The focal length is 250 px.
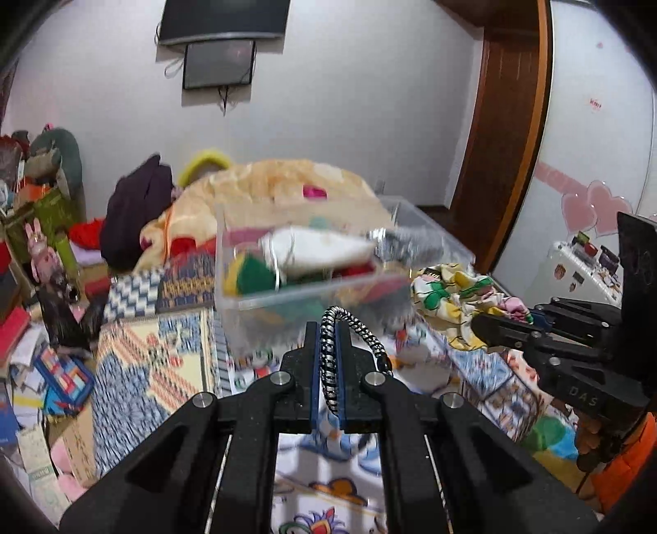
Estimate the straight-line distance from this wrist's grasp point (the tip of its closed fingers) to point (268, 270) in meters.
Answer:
0.094

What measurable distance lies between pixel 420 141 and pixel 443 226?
0.807 metres

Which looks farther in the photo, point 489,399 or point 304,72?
point 304,72

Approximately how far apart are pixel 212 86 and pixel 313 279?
1.425 metres

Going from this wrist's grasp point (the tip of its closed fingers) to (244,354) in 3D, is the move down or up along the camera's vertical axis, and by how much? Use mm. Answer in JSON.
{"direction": "down", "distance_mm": 45}

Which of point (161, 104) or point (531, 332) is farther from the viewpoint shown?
point (161, 104)

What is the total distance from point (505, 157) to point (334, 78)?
1.463 meters

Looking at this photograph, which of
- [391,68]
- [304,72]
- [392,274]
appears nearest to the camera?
[392,274]

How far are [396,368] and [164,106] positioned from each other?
1.625m

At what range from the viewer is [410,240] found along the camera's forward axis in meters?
0.255

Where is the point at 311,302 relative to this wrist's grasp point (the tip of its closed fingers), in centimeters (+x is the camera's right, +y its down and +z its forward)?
(-1.3, -0.6, 6.3)

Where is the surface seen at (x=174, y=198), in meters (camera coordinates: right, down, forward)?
(-0.553, -0.240, 0.758)

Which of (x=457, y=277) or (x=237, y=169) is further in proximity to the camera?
(x=237, y=169)

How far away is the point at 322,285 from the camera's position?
18.9cm

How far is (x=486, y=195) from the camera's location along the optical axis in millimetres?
1842

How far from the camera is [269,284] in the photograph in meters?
0.198

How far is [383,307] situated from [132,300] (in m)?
0.295

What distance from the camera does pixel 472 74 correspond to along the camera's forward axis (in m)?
1.550

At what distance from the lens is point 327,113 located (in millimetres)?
1440

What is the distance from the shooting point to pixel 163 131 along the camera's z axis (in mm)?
1087

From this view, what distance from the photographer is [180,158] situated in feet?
4.056

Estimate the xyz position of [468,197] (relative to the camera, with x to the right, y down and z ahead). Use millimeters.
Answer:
(1309, -634, 2057)

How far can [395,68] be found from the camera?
136.9cm

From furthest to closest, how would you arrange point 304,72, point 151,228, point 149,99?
point 304,72 → point 149,99 → point 151,228

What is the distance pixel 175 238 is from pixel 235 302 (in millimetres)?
530

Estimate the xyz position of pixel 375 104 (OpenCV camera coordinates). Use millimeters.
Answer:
(327, -1136, 1511)

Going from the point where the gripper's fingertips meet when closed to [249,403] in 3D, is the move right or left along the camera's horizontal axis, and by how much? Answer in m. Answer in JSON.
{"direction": "left", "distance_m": 0.024}
